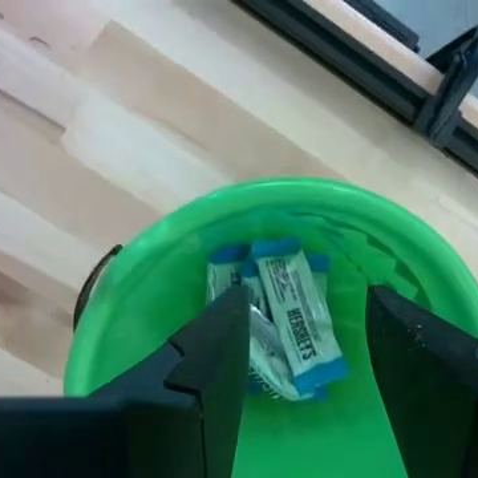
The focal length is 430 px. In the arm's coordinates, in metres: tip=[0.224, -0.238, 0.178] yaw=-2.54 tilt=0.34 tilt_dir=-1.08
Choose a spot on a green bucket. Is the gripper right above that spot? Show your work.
Green bucket: pixel (325, 437)
Going straight down, the gripper lands at: (286, 260)
Offset right in the picture ≈ 0.021 m
Offset up in the picture ≈ -0.097 m
Picture right, in the arm's axes = (cos(yaw), sin(yaw)) = (cos(-2.54), sin(-2.54)) = (-0.824, -0.566)
Picture up, in the arm's axes = (-sin(yaw), cos(yaw)) = (0.566, -0.824)
Move = offset right × picture right + offset up × picture up = 0.021 × (-0.824, -0.566) + (-0.097) × (0.566, -0.824) = (-0.072, 0.068) m
Goal = tip + move = (0.224, -0.238) + (-0.072, 0.068) = (0.152, -0.170) m
Distance to move = √((-0.072)² + 0.068²) = 0.099 m
Lined up (within 0.02 m)? 0.099 ≥ 0.02, so no
